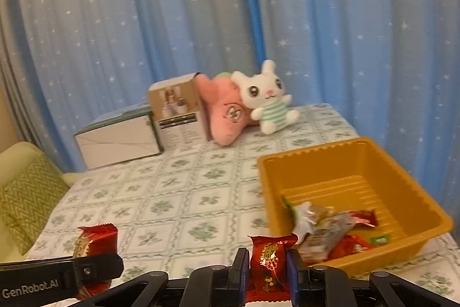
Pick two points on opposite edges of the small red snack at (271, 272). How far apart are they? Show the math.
Actual size ≈ 3.4 cm
Edges: (269, 302), (274, 237)
Size in the image = √((274 - 269)² + (302 - 237)²) = 65 px
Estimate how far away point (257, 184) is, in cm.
54.4
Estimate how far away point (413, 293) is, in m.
0.074
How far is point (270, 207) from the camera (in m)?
0.376
